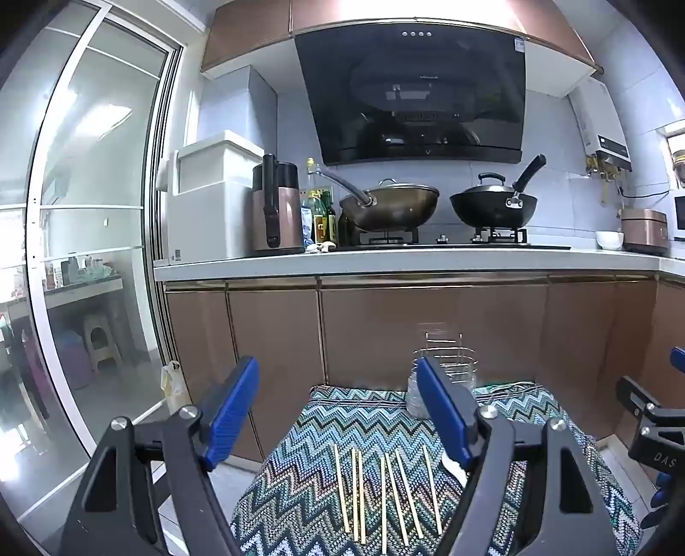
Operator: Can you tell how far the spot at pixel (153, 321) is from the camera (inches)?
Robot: About 34.8 in
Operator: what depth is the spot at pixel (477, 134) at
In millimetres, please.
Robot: About 830 mm
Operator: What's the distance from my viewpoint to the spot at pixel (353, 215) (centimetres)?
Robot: About 79.3 cm
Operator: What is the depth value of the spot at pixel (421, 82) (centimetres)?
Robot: About 67.0 cm
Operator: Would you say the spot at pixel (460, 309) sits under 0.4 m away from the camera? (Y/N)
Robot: N
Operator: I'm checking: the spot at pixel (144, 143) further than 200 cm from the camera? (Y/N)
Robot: N
